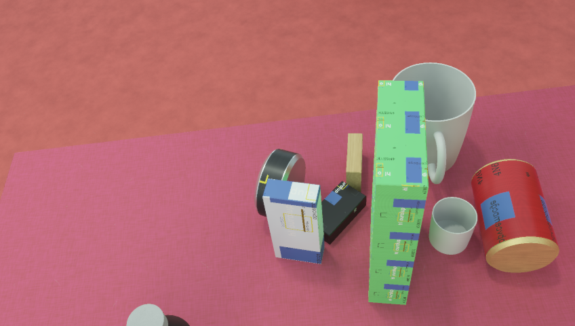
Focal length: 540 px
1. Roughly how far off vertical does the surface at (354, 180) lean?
~0°
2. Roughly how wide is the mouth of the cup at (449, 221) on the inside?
~0.047 m
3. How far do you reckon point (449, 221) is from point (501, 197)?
~0.079 m
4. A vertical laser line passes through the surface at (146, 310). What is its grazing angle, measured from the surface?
~90°
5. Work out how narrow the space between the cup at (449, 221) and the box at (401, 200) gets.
~0.027 m
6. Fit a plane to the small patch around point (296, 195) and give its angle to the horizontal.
~0°
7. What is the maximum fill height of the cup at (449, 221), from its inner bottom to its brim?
~0.045 m
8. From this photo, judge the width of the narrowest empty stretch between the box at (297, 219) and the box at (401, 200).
~0.054 m
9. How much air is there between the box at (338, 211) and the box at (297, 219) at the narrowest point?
~0.006 m
